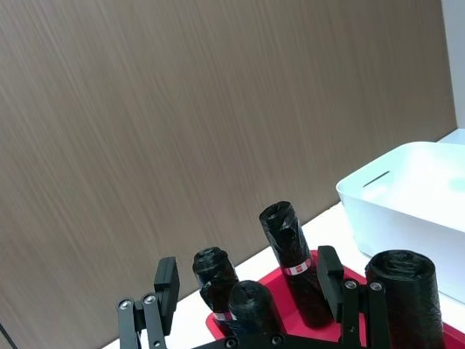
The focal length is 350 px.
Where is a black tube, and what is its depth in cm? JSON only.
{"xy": [279, 219], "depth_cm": 39.9}
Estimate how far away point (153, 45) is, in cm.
50.8
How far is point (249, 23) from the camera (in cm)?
57.2
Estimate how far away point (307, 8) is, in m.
0.62
